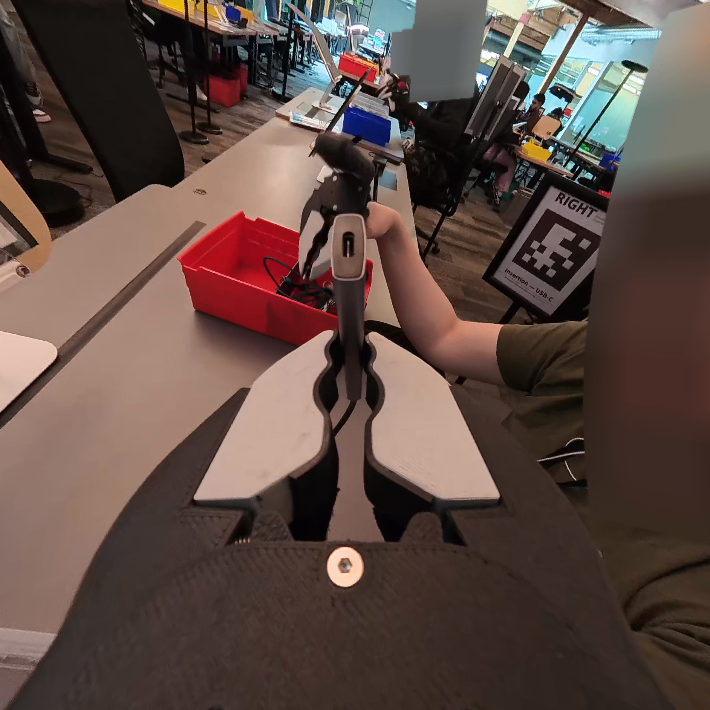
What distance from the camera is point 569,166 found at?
15.525 ft

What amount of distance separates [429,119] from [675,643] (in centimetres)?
216.9

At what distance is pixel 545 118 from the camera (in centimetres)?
417.3

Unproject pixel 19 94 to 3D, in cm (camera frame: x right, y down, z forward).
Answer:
(-185.4, -144.0, 167.5)

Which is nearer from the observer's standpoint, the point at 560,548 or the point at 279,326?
the point at 560,548

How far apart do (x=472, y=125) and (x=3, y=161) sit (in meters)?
2.58

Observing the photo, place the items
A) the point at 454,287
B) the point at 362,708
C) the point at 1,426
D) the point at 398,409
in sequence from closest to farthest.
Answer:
1. the point at 362,708
2. the point at 398,409
3. the point at 1,426
4. the point at 454,287

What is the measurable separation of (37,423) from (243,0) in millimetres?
7004

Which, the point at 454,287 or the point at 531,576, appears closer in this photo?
the point at 531,576

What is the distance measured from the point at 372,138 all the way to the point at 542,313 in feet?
5.04

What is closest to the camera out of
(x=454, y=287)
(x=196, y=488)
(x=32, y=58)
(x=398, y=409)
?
(x=196, y=488)

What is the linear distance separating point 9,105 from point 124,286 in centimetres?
255.6

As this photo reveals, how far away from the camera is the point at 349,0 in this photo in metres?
4.89

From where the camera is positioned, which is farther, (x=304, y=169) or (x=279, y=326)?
(x=304, y=169)

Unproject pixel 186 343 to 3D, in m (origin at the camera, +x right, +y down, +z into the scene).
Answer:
(-0.266, -0.019, 0.478)

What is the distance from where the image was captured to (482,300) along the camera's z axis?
2.39 m

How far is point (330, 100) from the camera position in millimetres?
2303

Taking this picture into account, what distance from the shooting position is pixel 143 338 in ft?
1.51

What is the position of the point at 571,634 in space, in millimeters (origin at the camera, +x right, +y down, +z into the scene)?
(31, 39, 43)

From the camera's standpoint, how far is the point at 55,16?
2.126ft

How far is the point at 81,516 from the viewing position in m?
0.30

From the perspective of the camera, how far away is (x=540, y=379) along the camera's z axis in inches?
18.18
